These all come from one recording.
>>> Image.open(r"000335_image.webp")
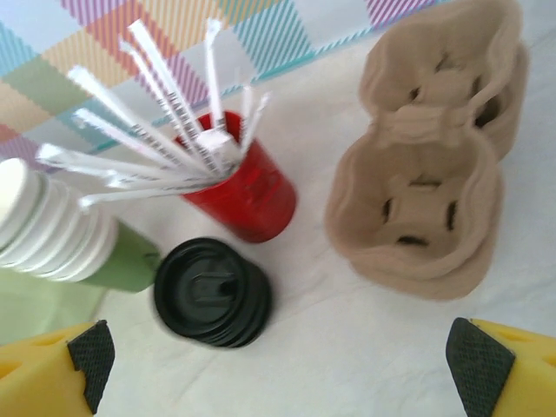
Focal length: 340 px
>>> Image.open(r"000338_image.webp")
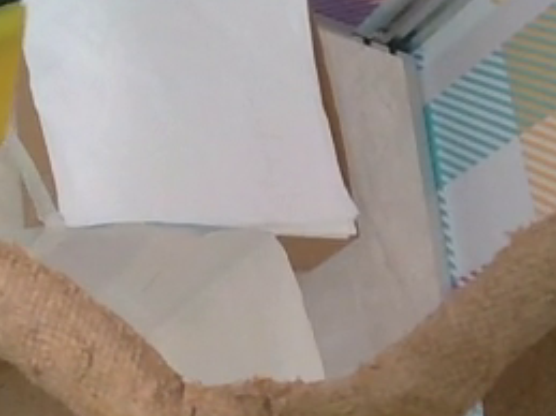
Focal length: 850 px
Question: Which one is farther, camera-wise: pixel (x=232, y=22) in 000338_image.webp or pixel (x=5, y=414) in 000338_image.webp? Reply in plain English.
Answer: Pixel (x=232, y=22) in 000338_image.webp is further away.

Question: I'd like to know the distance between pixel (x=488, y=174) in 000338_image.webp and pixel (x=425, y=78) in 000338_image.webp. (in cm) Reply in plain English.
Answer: About 13.5 cm, straight-line.

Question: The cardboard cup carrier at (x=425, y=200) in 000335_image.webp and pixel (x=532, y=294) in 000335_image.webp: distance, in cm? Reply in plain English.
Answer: Looks like 10.8 cm.

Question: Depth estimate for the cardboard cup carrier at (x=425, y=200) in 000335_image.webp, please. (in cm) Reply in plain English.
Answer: Close to 25.9 cm.

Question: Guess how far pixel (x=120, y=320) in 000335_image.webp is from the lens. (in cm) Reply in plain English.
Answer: It's about 41.8 cm away.

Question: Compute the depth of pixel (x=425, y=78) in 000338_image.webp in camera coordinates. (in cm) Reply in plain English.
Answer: Close to 79.3 cm.

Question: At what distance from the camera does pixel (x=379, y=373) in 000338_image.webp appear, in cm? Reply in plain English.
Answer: Pixel (x=379, y=373) in 000338_image.webp sits about 6.7 cm away.

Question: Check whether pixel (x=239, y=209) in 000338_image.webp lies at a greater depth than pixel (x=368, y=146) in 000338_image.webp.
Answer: no

